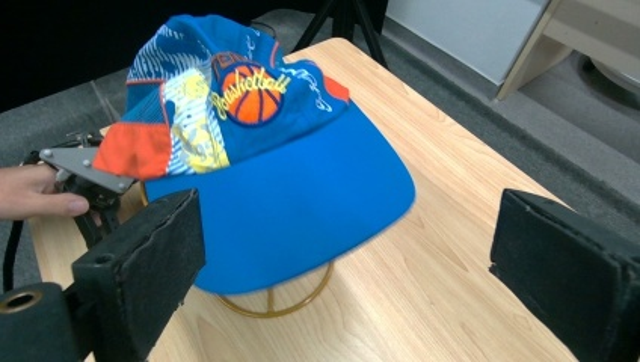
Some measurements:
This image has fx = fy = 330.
Estimate the distance between the camera and the spot at (x=174, y=86). Report lengths in metres. Return JSON.
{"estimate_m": 0.19}
Now find how far the spot at (x=174, y=86) is from the spot at (x=529, y=70). Report lengths in metres. Return JSON.
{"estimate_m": 1.64}
camera to the spot at (x=107, y=88) distance pls
Report lengths in metres. Return JSON.
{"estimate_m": 1.46}
I want to know how far the spot at (x=607, y=153) is from the camera. Report lengths in metres. Return JSON.
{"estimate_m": 1.30}
Estimate the distance that separates the spot at (x=272, y=141) and the spot at (x=468, y=128). Report lengths in metres. Return JSON.
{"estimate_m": 1.37}
Need depth of the spot at (x=443, y=15) from the camera. Report lengths in metres. Return JSON.
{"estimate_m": 1.46}
Which sits in front relative to the camera, the spot at (x=272, y=141) or the spot at (x=529, y=70)? Return JSON.
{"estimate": "spot at (x=272, y=141)"}
